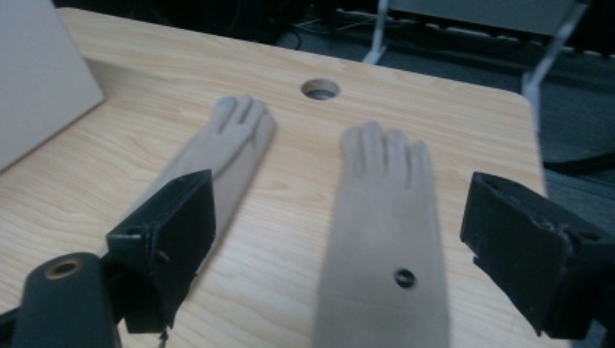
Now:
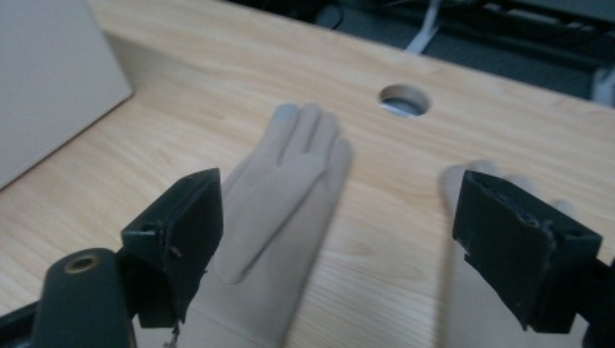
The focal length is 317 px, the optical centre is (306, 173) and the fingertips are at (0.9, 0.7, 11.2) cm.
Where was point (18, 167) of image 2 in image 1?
[15, 154]
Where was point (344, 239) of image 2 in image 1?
[267, 181]
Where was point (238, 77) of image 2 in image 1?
[191, 82]
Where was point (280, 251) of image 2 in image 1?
[218, 188]
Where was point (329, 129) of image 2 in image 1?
[259, 109]
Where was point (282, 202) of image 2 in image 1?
[220, 157]
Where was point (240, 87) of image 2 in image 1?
[192, 89]
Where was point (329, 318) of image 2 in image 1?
[254, 228]
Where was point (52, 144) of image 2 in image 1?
[42, 137]
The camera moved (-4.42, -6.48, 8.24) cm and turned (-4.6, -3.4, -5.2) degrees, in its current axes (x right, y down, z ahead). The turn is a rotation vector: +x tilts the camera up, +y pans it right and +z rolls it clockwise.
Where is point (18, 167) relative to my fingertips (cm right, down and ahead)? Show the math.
Same point in image 1: (15, 154)
Lens distortion: small
With the camera's turn undone = (15, 154) rotated by (4.6, 3.4, 5.2) degrees = (49, 105)
Parallax in y = 105 − 167 = -62 px
Pixels from centre = 105 − 173 = -68 px
Depth = (focal length × move down − pixels from centre × move ahead) ÷ parallax = (317 × (-6.48) − (-68) × 8.24) ÷ (-62) = (-2054.16 − (-560.32)) ÷ (-62) = -1493.84 ÷ (-62) = 24.1 cm
Right of the camera ≈ -22.2 cm
Down from the camera ≈ -0.5 cm
From the fingertips = (right, down, depth) − fingertips = (-22.2, -0.5, 24.1) − (0.9, 0.7, 11.2) = (-23.1, -1.2, 12.9) cm
Is that point where the fingertips would close? no
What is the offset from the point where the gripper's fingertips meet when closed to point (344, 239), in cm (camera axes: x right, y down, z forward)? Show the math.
Same point in image 1: (267, 181)
Lens distortion: small
With the camera's turn undone = (267, 181) rotated by (4.6, 3.4, 5.2) degrees = (287, 153)
Parallax in y = 153 − 239 = -86 px
Pixels from centre = 153 − 173 = -20 px
Depth = (focal length × move down − pixels from centre × move ahead) ÷ parallax = (317 × (-6.48) − (-20) × 8.24) ÷ (-86) = (-2054.16 − (-164.8)) ÷ (-86) = -1889.36 ÷ (-86) = 22.0 cm
Right of the camera = (x − centre x) × depth ÷ focal length = (344 − 306) × 22.0 ÷ 317 = 2.6 cm
Down from the camera = (y − centre y) × depth ÷ focal length = (239 − 173) × 22.0 ÷ 317 = 4.6 cm
From the fingertips = (right, down, depth) − fingertips = (2.6, 4.6, 22.0) − (0.9, 0.7, 11.2) = (1.7, 3.9, 10.8) cm
Is that point where the fingertips would close? no
